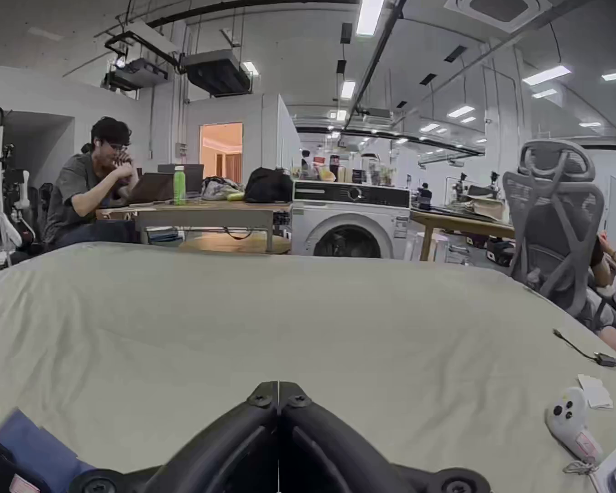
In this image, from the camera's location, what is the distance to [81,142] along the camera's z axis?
325.3cm

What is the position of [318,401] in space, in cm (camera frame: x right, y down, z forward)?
(1.7, 18.3, 27.3)

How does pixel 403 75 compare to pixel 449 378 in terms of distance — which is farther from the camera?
pixel 403 75

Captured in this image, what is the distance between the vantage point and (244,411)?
74mm

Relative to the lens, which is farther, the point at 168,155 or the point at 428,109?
the point at 428,109

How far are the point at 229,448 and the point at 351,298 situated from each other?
1.803ft

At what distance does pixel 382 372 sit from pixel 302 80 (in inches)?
329.62

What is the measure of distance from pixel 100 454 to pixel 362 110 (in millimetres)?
8691

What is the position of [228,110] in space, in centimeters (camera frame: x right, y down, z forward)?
(-180.2, -330.5, 550.3)

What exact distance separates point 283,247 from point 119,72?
5.534 meters

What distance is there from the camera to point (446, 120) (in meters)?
6.843

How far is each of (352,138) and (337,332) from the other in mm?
7990

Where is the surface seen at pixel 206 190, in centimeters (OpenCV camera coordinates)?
(-54.4, -31.5, 131.4)

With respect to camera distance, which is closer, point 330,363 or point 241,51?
point 330,363

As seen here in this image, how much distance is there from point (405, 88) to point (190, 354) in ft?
30.018

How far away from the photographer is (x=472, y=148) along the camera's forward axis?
6.830m

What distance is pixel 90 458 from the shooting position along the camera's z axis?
0.128m

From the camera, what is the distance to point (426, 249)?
4.259ft

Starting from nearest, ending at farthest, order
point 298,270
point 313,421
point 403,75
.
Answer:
point 313,421, point 298,270, point 403,75

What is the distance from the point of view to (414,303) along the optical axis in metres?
0.573

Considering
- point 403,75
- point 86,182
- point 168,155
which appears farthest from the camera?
point 403,75

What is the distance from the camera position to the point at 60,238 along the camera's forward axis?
3.288 ft

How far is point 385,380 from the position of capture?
12.36 inches
